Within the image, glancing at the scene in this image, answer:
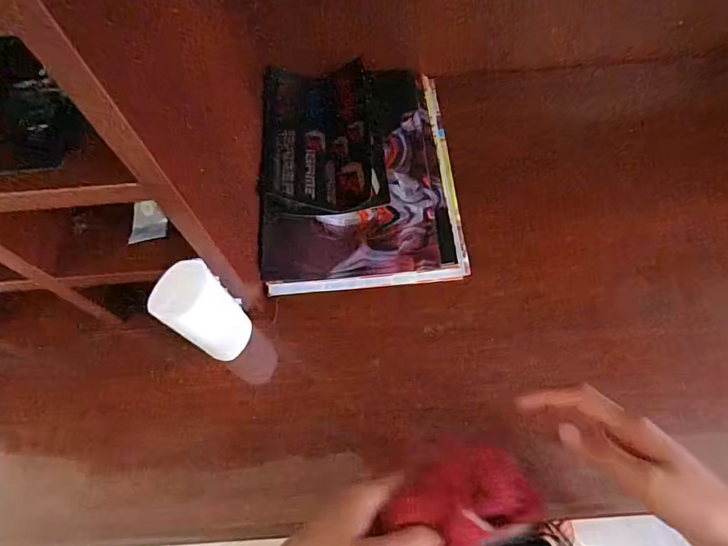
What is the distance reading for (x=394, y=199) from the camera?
517 mm

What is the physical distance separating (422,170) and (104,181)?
32.8 centimetres

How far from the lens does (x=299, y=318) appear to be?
0.486 metres

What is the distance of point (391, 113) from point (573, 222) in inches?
19.03

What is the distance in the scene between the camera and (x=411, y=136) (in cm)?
55.5

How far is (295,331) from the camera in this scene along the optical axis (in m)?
0.483

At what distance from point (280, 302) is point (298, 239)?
70mm

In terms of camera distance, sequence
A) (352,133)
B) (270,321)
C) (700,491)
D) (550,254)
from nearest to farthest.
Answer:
(700,491)
(270,321)
(352,133)
(550,254)

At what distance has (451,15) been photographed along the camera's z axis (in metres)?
0.584

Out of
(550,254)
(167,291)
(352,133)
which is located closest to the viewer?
(167,291)

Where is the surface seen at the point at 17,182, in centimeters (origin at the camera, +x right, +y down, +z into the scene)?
(-25.7, -6.7, 34.0)

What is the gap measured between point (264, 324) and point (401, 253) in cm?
16.3

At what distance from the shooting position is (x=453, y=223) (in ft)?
1.672

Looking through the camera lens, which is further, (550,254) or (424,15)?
(550,254)

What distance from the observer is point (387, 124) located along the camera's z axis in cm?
55.4

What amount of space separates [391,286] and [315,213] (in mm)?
118

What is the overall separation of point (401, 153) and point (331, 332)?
227mm

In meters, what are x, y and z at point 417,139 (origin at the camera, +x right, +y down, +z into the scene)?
(0.065, -0.161, 0.554)

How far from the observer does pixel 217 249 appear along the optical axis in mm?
458

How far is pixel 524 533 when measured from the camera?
110.7cm

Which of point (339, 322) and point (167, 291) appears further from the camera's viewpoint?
point (339, 322)

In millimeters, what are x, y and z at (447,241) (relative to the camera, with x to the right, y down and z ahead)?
(91, -34, 499)

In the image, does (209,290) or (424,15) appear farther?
(424,15)
